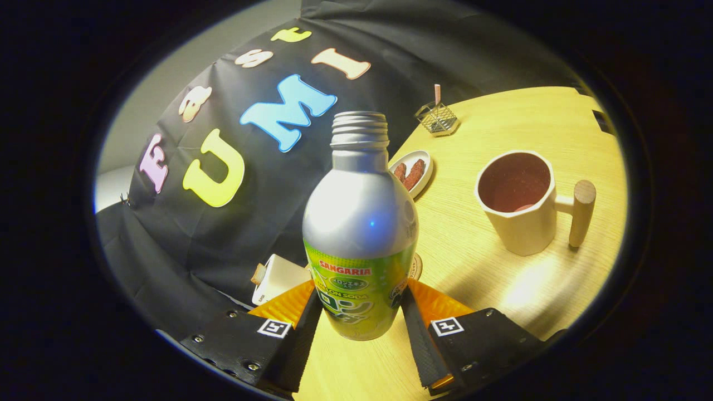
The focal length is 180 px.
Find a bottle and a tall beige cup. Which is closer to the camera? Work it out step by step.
Bottle: at (360, 221), depth ≈ 7.5 cm
Tall beige cup: at (516, 192), depth ≈ 16.2 cm
Compare the depths: 7.5 < 16.2
Answer: bottle
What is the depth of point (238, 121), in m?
0.52
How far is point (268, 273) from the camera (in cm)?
36.0
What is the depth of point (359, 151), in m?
0.08
